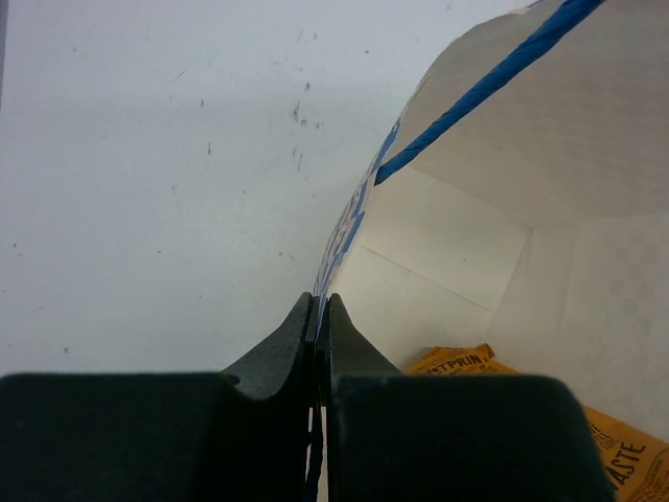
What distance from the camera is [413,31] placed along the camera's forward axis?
1.360 feet

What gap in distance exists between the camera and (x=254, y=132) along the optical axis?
0.40 meters

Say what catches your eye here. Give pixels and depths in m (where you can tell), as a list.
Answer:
- paper wall (460, 241): 0.395 m
- orange packet (617, 445)

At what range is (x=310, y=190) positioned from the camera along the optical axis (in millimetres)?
399

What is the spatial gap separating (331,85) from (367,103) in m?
0.04

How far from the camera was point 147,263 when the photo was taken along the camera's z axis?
1.283 ft

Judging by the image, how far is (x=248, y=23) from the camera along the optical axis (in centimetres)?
41.4

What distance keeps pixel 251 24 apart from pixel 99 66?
0.523ft

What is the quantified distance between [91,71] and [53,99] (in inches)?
1.84

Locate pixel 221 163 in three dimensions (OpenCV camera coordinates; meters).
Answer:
(-0.118, -0.089, 0.401)

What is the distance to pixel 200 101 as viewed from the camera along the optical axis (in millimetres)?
406

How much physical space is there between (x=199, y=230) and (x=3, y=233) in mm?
191

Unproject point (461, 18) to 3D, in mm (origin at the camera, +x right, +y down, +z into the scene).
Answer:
(124, -243, 416)

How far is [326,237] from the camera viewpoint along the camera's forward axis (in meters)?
0.40

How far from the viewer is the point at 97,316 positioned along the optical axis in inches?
15.20
